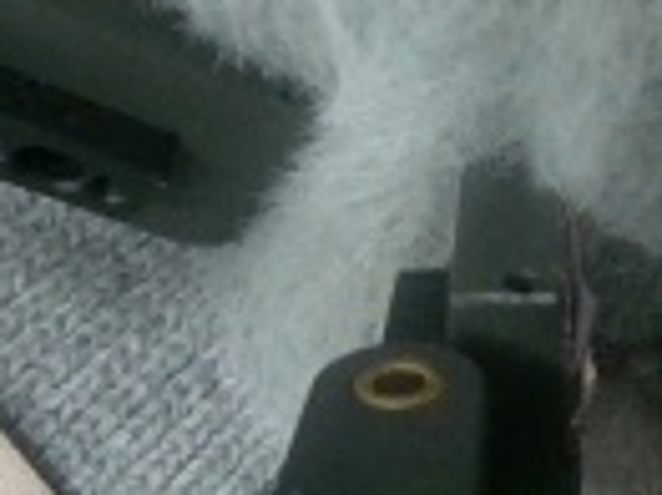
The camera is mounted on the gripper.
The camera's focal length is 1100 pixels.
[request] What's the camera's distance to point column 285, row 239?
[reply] 11.4 centimetres
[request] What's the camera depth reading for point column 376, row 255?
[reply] 10.9 centimetres
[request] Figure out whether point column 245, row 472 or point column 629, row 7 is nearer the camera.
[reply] Point column 629, row 7
